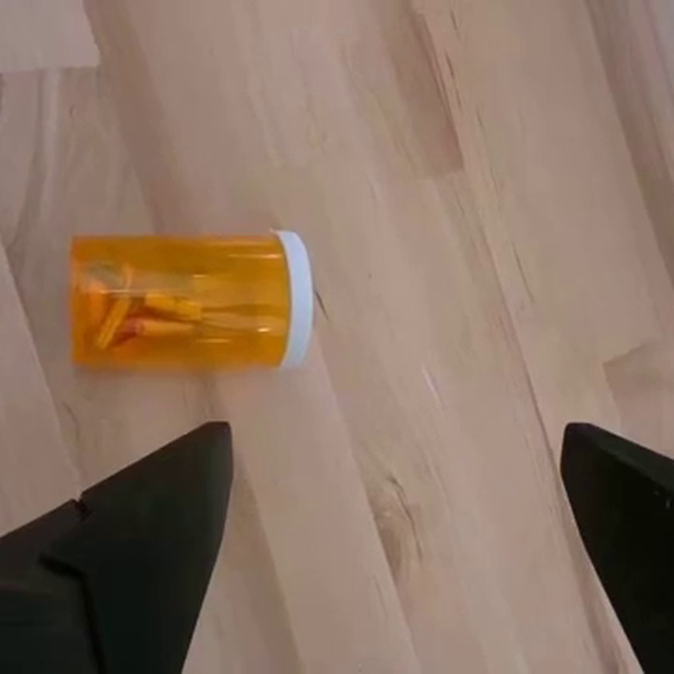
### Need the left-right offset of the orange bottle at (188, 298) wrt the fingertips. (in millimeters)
Looks like 58 millimeters to the left.

